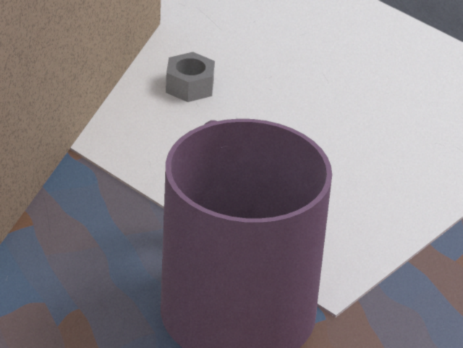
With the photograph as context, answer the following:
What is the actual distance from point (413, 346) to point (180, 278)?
145 mm

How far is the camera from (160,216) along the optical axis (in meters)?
1.000

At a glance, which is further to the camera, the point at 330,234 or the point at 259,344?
the point at 330,234

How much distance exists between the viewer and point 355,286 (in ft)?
3.136

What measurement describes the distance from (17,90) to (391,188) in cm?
25.4

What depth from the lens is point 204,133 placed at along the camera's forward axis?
89.7 cm

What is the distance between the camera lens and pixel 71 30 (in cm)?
99.6

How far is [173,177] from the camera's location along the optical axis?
888 mm

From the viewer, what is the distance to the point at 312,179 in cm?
90.0

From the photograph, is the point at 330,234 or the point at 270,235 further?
the point at 330,234

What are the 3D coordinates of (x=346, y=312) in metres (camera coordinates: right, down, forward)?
(0.067, 0.081, 0.940)

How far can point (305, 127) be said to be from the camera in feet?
3.536

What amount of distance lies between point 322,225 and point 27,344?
0.182 metres

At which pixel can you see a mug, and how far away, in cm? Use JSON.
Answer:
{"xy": [239, 257], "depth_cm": 84.9}

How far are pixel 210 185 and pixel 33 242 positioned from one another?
124 millimetres

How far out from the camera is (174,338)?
910 millimetres

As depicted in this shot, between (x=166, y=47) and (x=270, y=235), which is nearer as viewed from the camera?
(x=270, y=235)

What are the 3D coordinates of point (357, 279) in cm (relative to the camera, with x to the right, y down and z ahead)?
(7.5, 6.3, 96.1)
